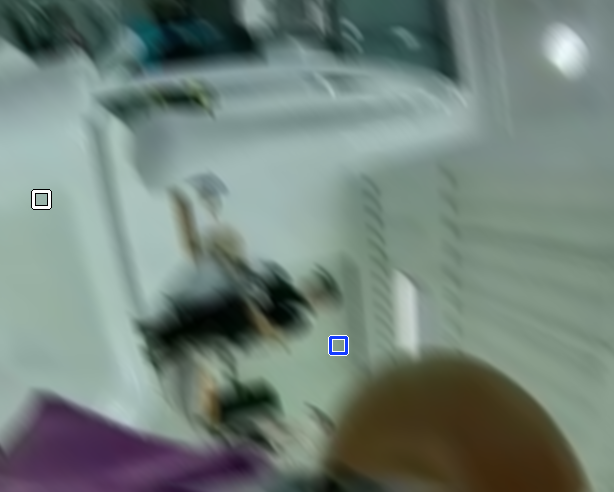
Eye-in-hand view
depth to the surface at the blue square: 16.9 feet
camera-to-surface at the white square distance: 1.3 feet
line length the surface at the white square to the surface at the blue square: 16.6 feet
